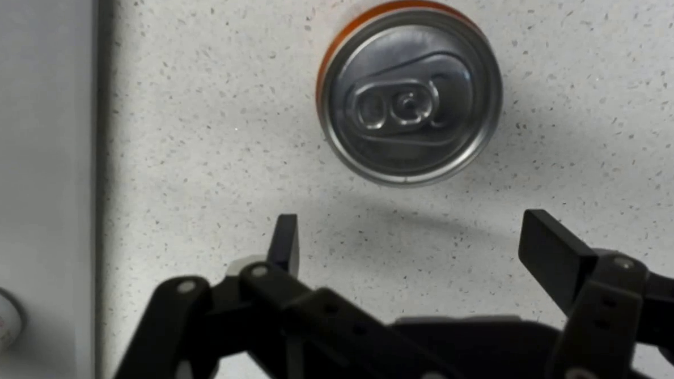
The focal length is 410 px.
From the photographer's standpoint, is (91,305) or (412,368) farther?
(91,305)

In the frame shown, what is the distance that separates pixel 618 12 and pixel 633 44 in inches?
0.76

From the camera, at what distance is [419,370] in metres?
0.072

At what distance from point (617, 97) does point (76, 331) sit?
0.365m

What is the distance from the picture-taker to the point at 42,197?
25.3 cm

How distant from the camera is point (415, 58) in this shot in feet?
0.381

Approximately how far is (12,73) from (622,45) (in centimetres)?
31.9

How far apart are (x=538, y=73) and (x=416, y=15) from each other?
0.137 metres

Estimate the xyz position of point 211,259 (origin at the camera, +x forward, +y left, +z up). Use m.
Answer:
(0.275, 0.083, -0.046)

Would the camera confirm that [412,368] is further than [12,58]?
No

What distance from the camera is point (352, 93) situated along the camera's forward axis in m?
0.121

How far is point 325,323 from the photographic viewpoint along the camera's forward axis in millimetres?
86

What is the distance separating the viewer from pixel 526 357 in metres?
0.084

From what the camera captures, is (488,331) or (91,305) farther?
(91,305)

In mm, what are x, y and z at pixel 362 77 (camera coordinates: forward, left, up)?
(119, -7, 32)

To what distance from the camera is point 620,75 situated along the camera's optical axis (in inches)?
8.55

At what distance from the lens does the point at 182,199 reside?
0.837 ft

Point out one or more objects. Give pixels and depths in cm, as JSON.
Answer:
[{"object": "silver can", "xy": [410, 103], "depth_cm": 12.2}, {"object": "grey tray", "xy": [28, 152], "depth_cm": 23.9}]
